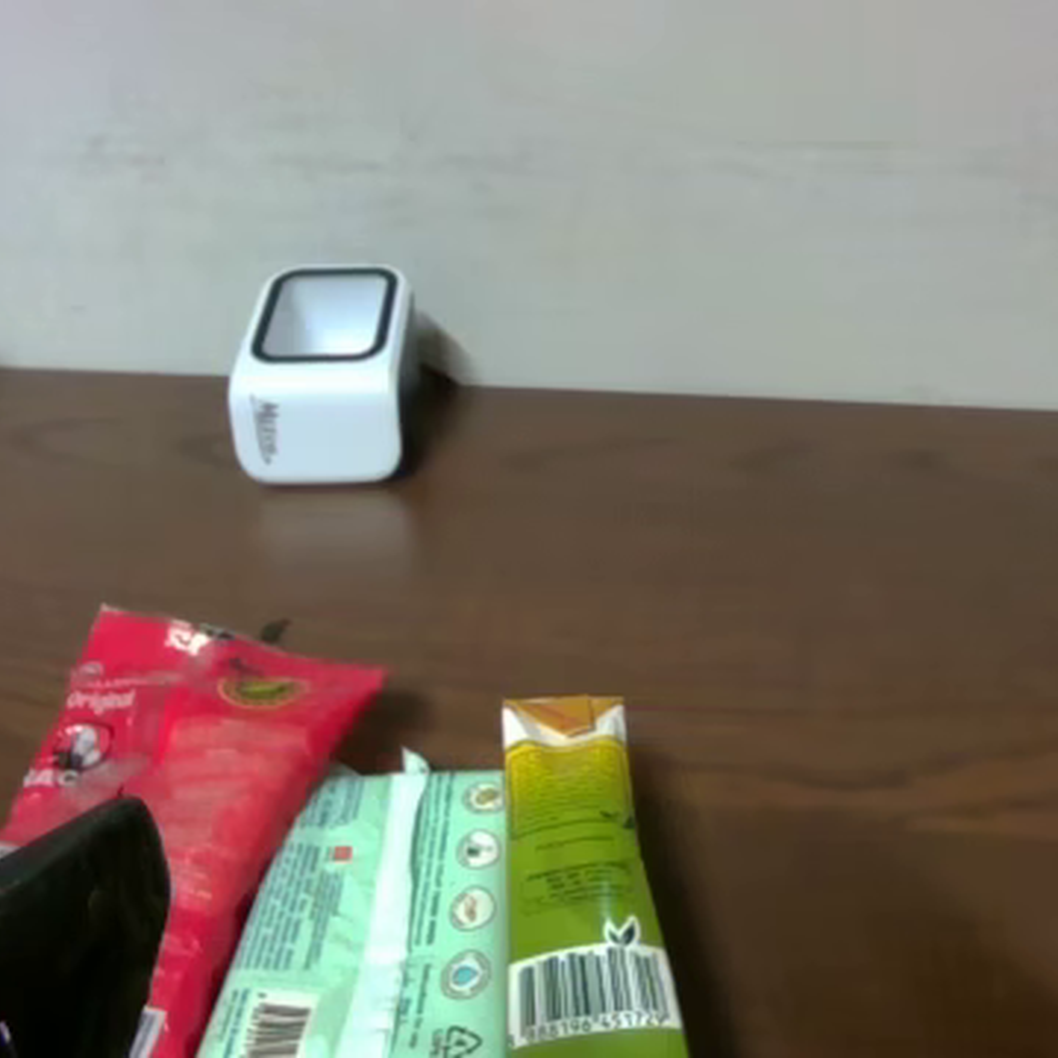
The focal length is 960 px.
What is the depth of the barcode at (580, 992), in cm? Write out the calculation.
Actual span ≈ 3.5 cm
Opposite edges: (509, 1001), (672, 982)
Apparent span = √((672 − 509)² + (1001 − 982)²) = 164 px
Depth = focal length × actual span ÷ apparent span = 960 × 3.5 ÷ 164 = 20.5 cm
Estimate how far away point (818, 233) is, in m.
0.555
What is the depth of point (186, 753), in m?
0.292
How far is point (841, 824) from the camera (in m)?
0.313
